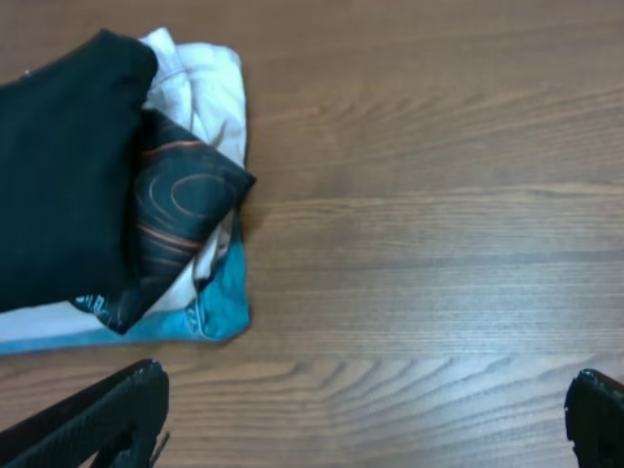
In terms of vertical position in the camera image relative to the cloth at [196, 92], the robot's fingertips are further down.
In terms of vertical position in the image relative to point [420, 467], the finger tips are further up.
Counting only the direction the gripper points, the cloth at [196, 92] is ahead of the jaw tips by 37.6 cm.
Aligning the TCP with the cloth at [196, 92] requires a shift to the left.
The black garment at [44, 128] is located 30.9 cm from the end effector's fingertips.
